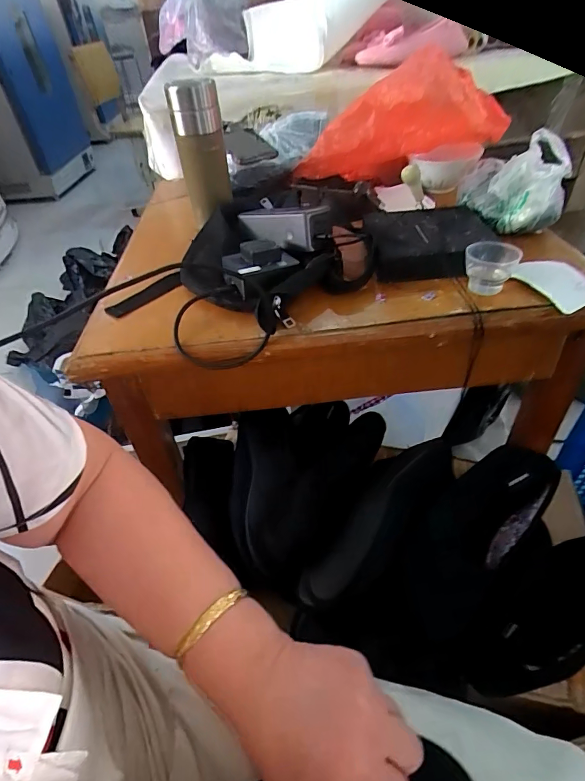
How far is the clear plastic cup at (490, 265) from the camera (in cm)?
48.3
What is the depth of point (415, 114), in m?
0.610
